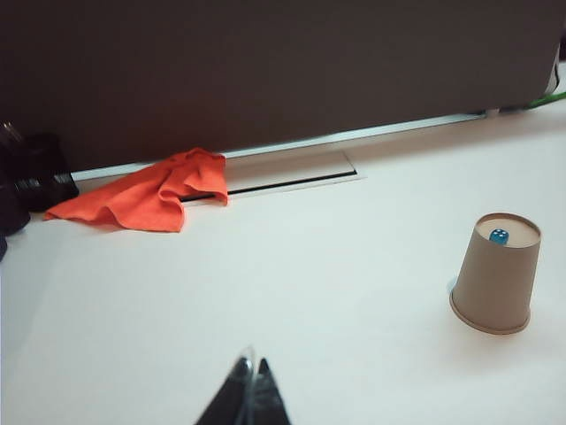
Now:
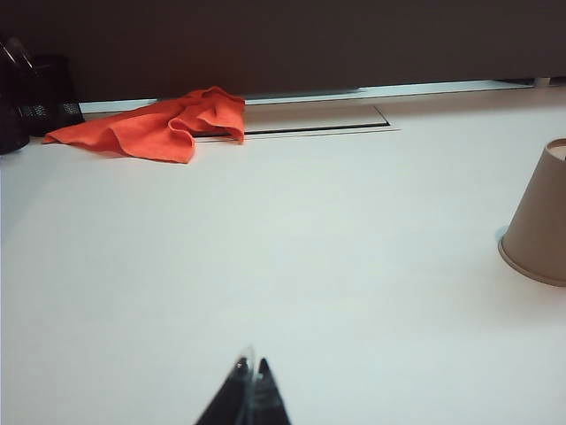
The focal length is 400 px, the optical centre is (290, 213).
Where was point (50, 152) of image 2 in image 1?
[51, 229]
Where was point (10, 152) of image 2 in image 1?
[15, 233]
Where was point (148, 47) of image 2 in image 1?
[131, 119]
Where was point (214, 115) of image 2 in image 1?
[199, 178]
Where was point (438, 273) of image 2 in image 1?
[401, 330]
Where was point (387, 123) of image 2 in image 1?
[355, 171]
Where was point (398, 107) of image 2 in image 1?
[364, 151]
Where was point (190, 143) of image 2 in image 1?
[180, 210]
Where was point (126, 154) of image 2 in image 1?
[122, 227]
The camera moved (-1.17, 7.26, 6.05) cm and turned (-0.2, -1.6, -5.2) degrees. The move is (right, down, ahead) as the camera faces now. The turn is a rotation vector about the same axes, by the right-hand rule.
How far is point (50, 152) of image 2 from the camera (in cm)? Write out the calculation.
In image 1: (51, 229)
Lens distortion: small
With the camera's turn undone = (51, 229) rotated by (0.2, 1.6, 5.2) degrees = (66, 206)
Parallax in y = 206 - 152 = 54 px
Pixels from centre = 206 - 213 = -7 px
Depth = (focal length · move down - pixels from centre · move ahead) / parallax = (400 · 7.26 - (-7) · 6.05) / 54 = (2904 - (-42.35)) / 54 = 2946.35 / 54 = 54.6 cm
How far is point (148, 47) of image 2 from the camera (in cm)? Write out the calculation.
In image 1: (131, 119)
Lens distortion: small
With the camera's turn undone = (131, 119) rotated by (0.2, 1.6, 5.2) degrees = (153, 105)
Parallax in y = 105 - 47 = 58 px
Pixels from centre = 105 - 213 = -108 px
Depth = (focal length · move down - pixels from centre · move ahead) / parallax = (400 · 7.26 - (-108) · 6.05) / 58 = (2904 - (-653.4)) / 58 = 3557.4 / 58 = 61.3 cm
